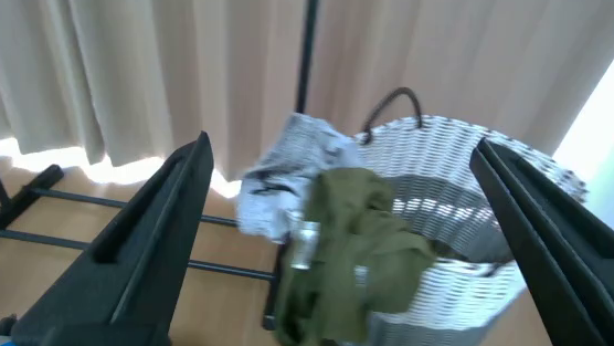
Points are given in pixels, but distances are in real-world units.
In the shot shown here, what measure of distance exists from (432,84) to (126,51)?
2.647ft

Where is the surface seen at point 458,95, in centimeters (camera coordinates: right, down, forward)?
(42.8, -21.6, 98.6)

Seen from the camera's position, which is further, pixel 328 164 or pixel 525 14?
pixel 525 14

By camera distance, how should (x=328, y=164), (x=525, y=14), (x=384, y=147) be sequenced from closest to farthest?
(x=328, y=164) → (x=384, y=147) → (x=525, y=14)

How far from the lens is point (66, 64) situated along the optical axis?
0.931m

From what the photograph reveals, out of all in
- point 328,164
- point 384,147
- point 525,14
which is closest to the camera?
point 328,164

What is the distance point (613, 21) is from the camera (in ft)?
2.465

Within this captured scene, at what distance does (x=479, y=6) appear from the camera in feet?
2.760

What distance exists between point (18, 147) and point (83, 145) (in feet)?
0.606

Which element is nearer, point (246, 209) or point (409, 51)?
point (246, 209)

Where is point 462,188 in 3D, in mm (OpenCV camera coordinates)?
(321, 32, 727)

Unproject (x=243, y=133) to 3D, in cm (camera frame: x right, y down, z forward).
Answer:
(-18.4, -11.8, 107.5)

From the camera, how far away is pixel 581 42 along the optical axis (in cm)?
79.8

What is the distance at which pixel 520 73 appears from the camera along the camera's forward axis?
0.885 metres

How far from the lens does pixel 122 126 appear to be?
1.058 meters

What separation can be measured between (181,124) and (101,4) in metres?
0.350

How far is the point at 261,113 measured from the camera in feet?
3.373

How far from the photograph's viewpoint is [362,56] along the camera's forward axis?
0.921 metres

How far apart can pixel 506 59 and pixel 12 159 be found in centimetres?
139.6

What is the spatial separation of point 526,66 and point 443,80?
0.199 meters

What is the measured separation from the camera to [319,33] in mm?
879

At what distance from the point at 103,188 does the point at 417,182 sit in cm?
85.0

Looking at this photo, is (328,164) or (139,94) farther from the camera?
(139,94)
